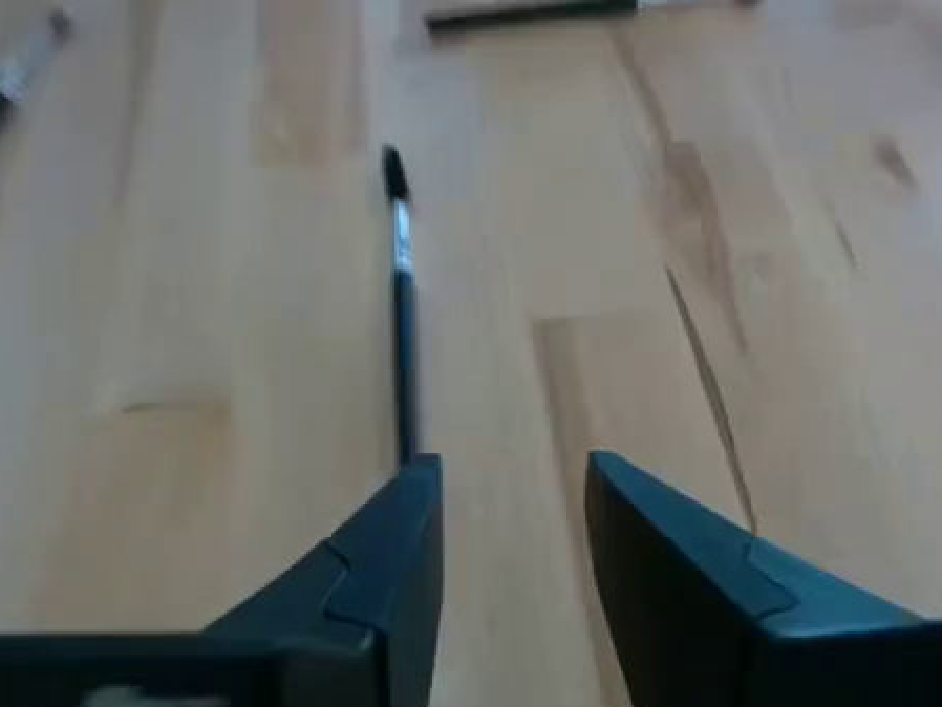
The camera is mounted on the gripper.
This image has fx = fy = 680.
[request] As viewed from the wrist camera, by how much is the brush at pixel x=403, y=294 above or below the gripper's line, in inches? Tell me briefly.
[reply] Estimate: 0.2 inches up.
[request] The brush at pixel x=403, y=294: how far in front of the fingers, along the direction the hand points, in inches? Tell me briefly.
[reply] About 4.1 inches.
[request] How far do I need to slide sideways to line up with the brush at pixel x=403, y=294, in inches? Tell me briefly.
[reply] Estimate: 1.1 inches left.
